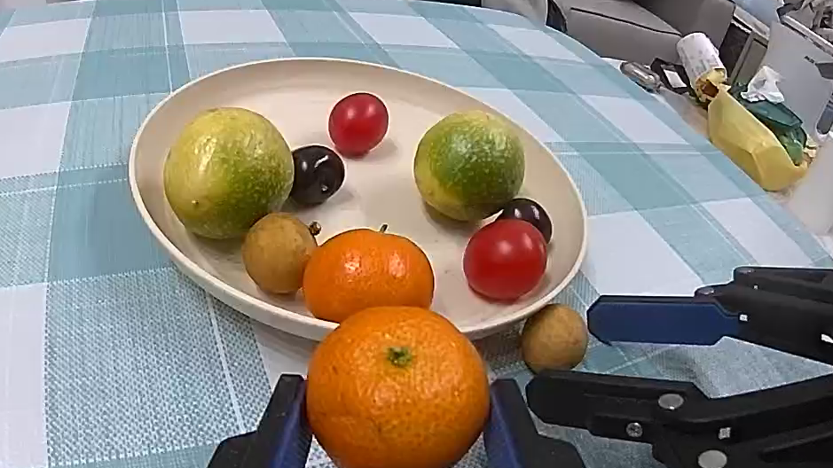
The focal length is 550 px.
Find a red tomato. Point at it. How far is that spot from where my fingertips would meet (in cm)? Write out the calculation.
Where the fingertips would meet: pixel (395, 390), depth ≈ 13.1 cm
Red tomato: pixel (502, 260), depth ≈ 19.4 cm
Ahead = object depth − fingertip depth = 19.4 − 13.1 = 6.3 cm
Right of the fingertips ≈ 3.8 cm
Down from the fingertips ≈ -3.1 cm
Total distance = √(ahead² + right² + down²) = √(6.3² + 3.8² + (-3.1)²) = 8.0 cm
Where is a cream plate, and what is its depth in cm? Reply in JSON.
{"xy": [295, 92], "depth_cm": 28.6}
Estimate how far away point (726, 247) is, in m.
0.297
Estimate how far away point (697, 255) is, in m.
0.281
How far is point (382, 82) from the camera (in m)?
0.300
